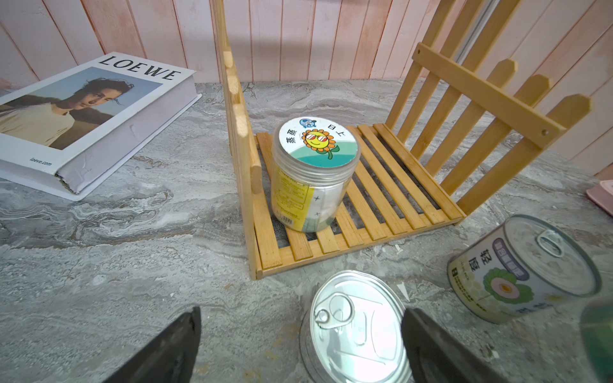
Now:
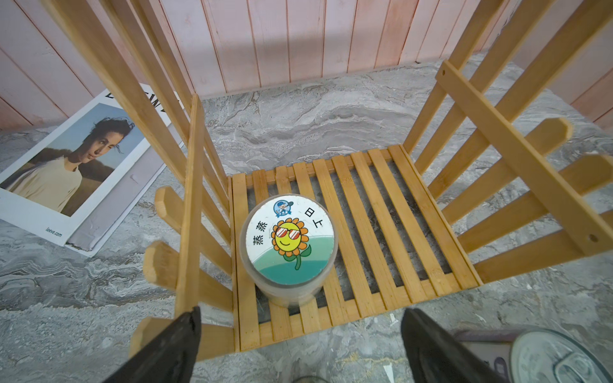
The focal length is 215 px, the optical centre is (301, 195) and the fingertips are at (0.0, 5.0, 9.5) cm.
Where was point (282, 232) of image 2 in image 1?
[311, 137]
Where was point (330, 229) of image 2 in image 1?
[352, 137]
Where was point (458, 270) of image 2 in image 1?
[445, 206]
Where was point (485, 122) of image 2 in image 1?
[455, 77]
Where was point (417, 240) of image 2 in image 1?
[410, 186]
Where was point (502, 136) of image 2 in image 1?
[470, 83]
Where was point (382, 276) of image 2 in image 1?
[386, 211]
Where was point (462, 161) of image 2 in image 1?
[439, 117]
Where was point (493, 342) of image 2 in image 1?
[488, 234]
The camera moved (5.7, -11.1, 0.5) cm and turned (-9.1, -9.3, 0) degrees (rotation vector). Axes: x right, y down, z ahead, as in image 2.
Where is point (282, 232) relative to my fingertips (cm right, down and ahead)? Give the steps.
Match in image 1: (311, 137)
Lens distortion: small
Corrected for the turn = (311, 137) rotated by (9.1, 9.3, 0) degrees = (348, 97)
Parallax in y = 97 - 232 = -135 px
Pixels from centre = 97 - 195 = -98 px
Depth = (focal length * move down - pixels from centre * move ahead) / parallax = (215 * (-11.1) - (-98) * 0.5) / (-135) = (-2386.5 - (-49)) / (-135) = -2337.5 / (-135) = 17.3 cm
Right of the camera ~ -1.5 cm
Down from the camera ~ 2.8 cm
Offset = (right, down, depth) - fingertips = (-1.5, 2.8, 17.3) - (0.0, 5.0, 9.5) = (-1.5, -2.2, 7.8) cm
Is that point where the fingertips would close? no
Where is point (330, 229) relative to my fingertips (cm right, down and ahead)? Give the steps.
Match in image 1: (352, 137)
Lens distortion: small
Corrected for the turn = (352, 137) rotated by (9.1, 9.3, 0) degrees = (395, 94)
Parallax in y = 94 - 229 = -135 px
Pixels from centre = 94 - 195 = -101 px
Depth = (focal length * move down - pixels from centre * move ahead) / parallax = (215 * (-11.1) - (-101) * 0.5) / (-135) = (-2386.5 - (-50.5)) / (-135) = -2336 / (-135) = 17.3 cm
Right of the camera ~ 2.3 cm
Down from the camera ~ 2.5 cm
Offset = (right, down, depth) - fingertips = (2.3, 2.5, 17.3) - (0.0, 5.0, 9.5) = (2.3, -2.5, 7.8) cm
Is that point where the fingertips would close? no
